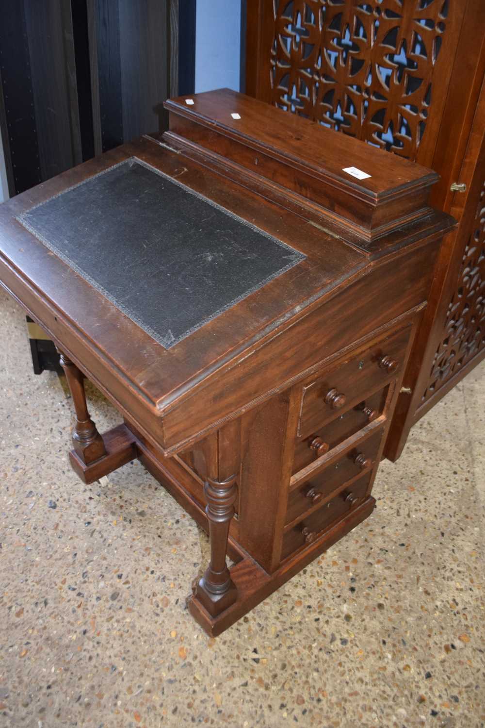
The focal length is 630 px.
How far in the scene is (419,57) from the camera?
1.64 meters

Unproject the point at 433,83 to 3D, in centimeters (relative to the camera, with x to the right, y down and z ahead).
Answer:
(50, -73, 164)

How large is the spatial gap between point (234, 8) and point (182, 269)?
1274mm

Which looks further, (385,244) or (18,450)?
(18,450)

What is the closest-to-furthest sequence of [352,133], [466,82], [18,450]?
[466,82]
[352,133]
[18,450]

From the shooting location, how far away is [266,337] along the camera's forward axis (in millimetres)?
1218

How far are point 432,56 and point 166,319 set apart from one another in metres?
1.02

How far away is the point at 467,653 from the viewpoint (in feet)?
5.92

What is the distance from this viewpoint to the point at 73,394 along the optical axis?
209cm

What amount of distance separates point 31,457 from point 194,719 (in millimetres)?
1122

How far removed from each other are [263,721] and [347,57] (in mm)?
1842

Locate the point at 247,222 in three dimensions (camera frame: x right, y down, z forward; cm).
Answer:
(1, -33, 147)

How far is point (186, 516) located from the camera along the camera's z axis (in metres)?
2.17

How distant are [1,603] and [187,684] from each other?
2.03 ft

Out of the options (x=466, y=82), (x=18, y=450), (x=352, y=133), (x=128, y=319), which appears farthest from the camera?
(x=18, y=450)

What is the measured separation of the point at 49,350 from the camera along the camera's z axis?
2633mm

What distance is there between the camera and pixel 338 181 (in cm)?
139

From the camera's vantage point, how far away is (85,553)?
2035 millimetres

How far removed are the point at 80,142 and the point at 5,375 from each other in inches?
40.7

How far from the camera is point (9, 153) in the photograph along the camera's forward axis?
2.44 meters

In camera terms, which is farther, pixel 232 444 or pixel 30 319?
pixel 30 319

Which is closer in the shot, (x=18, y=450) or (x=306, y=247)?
(x=306, y=247)

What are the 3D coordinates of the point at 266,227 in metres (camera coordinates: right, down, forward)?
(0.06, -0.31, 1.44)
